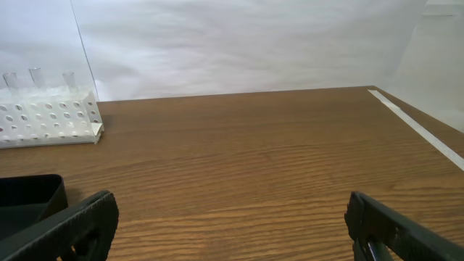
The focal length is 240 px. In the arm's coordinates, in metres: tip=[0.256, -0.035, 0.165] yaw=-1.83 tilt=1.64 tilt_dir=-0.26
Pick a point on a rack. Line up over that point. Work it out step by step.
Rack: at (48, 119)
Spot straight below the gripper: below the image
Offset right in the image: about -0.334 m
Offset up in the image: about 0.267 m
Image right, in the arm's axes = (cos(yaw), sin(yaw)) = (cos(-1.83), sin(-1.83)) = (-0.256, -0.967)
Image up, in the arm's axes = (-sin(yaw), cos(yaw)) = (0.967, -0.256)
Move = offset right * image right + offset up * image up = -0.334 * (-0.256, -0.967) + 0.267 * (0.967, -0.256) = (0.344, 0.255) m
New position = tip + move = (0.256, -0.035) + (0.344, 0.255) = (0.600, 0.220) m
Distance to move = sqrt(0.344^2 + 0.255^2) = 0.428 m
Lined up already (within 0.02 m)? 0.428 >= 0.02, so no
